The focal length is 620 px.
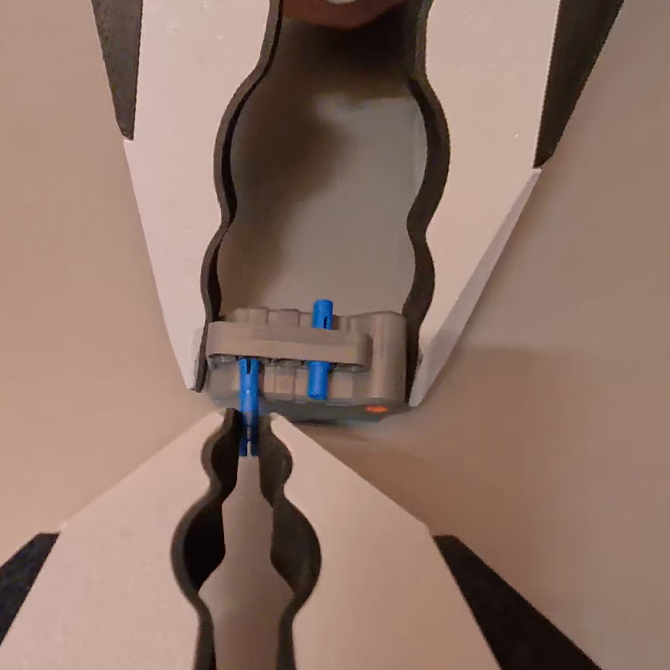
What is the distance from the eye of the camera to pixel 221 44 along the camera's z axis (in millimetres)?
139

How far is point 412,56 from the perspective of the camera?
0.484 ft

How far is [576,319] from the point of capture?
20.6 centimetres

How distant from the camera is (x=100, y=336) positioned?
0.610ft

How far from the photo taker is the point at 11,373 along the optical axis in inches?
7.05

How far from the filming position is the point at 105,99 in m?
0.211
